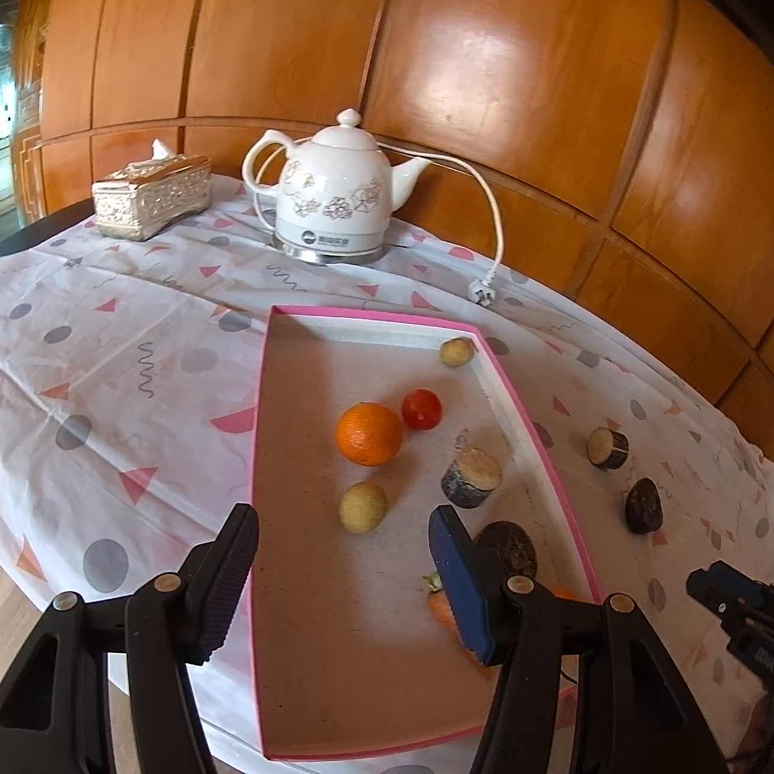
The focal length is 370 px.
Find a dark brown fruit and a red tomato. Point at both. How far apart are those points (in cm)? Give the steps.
Dark brown fruit: at (505, 539), depth ≈ 17.9 cm
Red tomato: at (420, 406), depth ≈ 24.3 cm
Gap in the image plane ≈ 8.3 cm
Depth gap = 24.3 − 17.9 = 6.4 cm
Total distance = √(gap in the image plane² + depth gap²) = √(8.3² + 6.4²) = 10.5 cm
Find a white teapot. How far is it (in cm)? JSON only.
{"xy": [337, 192], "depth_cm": 36.0}
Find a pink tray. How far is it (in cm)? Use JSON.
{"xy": [356, 673], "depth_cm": 14.5}
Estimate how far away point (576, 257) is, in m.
0.421
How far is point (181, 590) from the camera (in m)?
0.071
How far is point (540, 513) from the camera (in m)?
0.219
